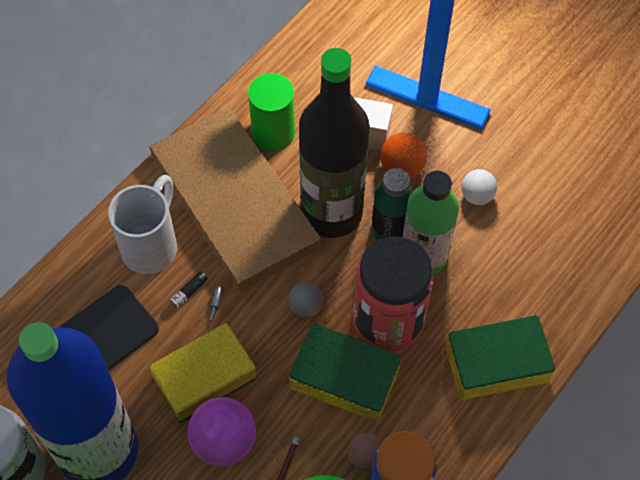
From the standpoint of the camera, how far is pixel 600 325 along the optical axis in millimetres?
1315

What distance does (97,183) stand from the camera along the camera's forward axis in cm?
218.3

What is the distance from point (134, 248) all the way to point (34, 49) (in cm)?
117.9

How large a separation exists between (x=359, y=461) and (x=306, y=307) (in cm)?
18.7

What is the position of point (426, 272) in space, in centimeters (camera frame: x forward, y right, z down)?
(119.1, 11.1, 3.4)

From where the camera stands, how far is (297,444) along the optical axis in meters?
1.242

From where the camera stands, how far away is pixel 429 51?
1.352 meters

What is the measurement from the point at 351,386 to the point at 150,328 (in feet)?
0.798

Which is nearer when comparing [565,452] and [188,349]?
[188,349]

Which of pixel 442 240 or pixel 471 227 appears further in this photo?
pixel 471 227

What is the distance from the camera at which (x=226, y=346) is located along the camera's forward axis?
4.138ft

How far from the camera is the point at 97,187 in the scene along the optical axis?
2179 mm

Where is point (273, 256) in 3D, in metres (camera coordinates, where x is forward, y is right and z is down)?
(1.326, -0.054, 0.019)

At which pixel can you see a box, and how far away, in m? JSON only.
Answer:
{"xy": [235, 198], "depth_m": 1.362}

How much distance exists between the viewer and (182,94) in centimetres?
228.1

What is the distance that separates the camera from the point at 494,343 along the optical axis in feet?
4.138

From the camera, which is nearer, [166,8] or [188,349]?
[188,349]

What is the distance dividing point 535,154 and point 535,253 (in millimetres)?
139

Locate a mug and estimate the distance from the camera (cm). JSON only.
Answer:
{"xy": [142, 218], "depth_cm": 135.3}
